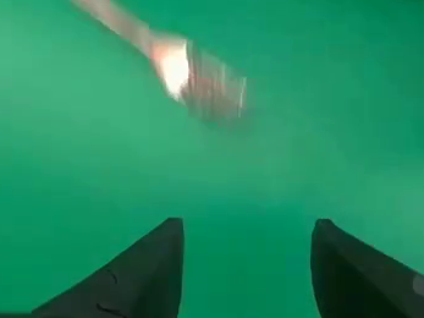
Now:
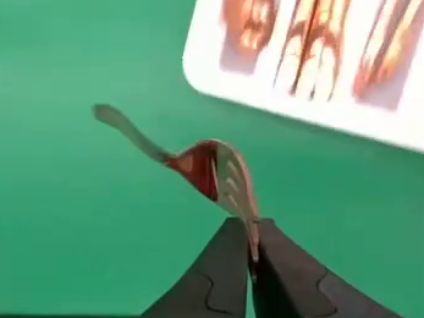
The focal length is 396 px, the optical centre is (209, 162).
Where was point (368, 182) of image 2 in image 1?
[374, 45]
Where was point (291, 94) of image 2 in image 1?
out of view
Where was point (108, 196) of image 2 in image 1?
[24, 35]
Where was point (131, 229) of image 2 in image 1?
[45, 82]
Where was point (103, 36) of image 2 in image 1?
out of view
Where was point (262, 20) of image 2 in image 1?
out of view
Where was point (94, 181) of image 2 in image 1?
[10, 15]
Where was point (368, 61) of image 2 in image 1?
out of view
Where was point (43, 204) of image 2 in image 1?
out of view
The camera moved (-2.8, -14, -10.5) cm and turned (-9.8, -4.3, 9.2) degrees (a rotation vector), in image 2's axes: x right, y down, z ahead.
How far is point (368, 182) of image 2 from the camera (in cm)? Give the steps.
In image 1: (374, 45)
Lens distortion: small
With the camera's turn undone = (374, 45) rotated by (9.8, 4.3, -9.2) degrees = (395, -70)
Disparity in y = -70 - 182 = -252 px
Pixels from centre = -70 - 162 = -232 px
Depth = (focal length · move down - pixels from centre · move ahead) / disparity = (396 · (-14) - (-232) · (-10.5)) / (-252) = (-5544 - 2436) / (-252) = -7980 / (-252) = 31.7 cm
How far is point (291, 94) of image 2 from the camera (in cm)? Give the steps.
In image 1: out of view, so can't triangulate
Depth ≈ 31.0 cm
